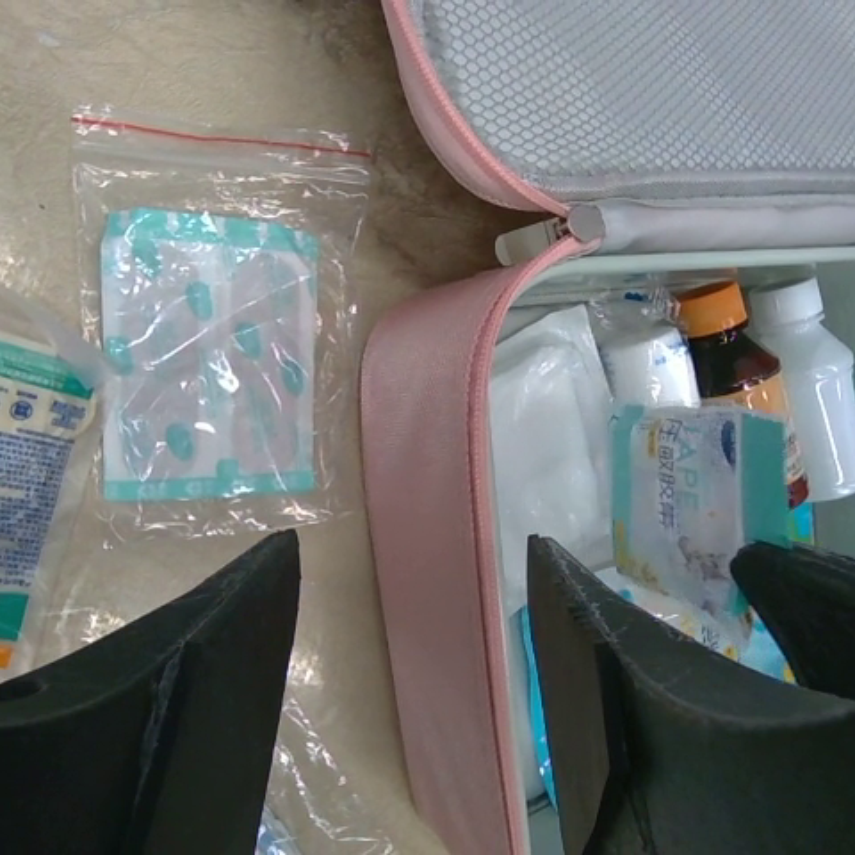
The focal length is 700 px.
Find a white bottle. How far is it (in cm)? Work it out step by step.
Pixel: (788, 328)
Edge pixels: (781, 286), (854, 492)
Apparent size = sqrt((854 - 781)**2 + (492 - 286)**2) = 219 px
Actual size ~ 10.0 cm
Distance from the camera = focal length * actual size / apparent size = 700 * 10.0 / 219 = 32.0 cm
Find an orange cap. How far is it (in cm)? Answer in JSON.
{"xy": [713, 310], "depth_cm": 28.1}
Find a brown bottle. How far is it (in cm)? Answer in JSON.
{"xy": [736, 373], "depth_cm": 28.2}
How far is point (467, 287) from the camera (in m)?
0.207
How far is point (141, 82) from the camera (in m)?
0.209
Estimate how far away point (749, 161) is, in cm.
22.9
